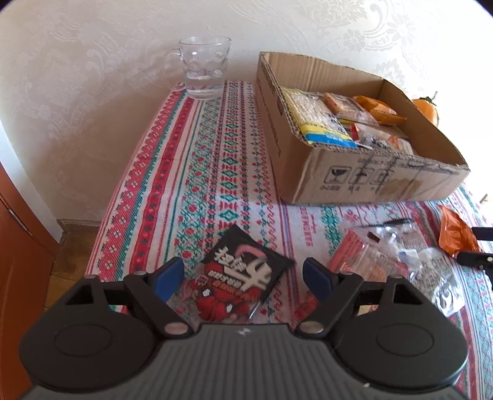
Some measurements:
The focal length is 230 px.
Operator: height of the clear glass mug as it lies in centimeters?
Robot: 9.3 centimetres
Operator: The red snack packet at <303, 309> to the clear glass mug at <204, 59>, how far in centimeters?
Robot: 32.5 centimetres
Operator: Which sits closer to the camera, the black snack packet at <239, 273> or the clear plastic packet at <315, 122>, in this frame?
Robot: the black snack packet
